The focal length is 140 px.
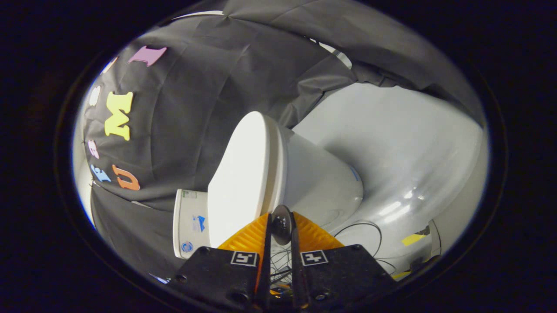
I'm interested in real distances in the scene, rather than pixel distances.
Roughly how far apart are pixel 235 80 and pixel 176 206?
83.6cm

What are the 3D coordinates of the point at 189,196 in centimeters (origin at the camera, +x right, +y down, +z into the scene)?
(-41.5, 19.6, 50.6)

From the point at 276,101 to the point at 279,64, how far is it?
0.315 metres

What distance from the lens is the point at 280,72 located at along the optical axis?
73.1 centimetres

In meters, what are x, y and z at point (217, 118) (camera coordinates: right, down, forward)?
(-0.433, -0.305, 0.833)

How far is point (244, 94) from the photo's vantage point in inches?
31.16

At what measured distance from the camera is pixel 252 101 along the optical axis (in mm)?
846

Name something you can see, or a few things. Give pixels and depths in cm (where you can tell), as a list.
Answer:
- yellow tape strip (412, 238)
- small white labelled container (190, 222): 39.5 cm

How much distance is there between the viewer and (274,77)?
2.468ft

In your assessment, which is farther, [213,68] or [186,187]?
[186,187]

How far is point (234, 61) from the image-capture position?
0.585m

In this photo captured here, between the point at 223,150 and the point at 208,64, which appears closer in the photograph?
the point at 208,64

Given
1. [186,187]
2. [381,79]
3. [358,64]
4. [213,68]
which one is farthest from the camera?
[186,187]

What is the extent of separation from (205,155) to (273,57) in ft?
3.095

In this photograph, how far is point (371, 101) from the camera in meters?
0.488

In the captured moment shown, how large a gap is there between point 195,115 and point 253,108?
0.402 m

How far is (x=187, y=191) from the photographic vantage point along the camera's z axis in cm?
52.5

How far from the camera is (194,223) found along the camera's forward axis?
0.404 m
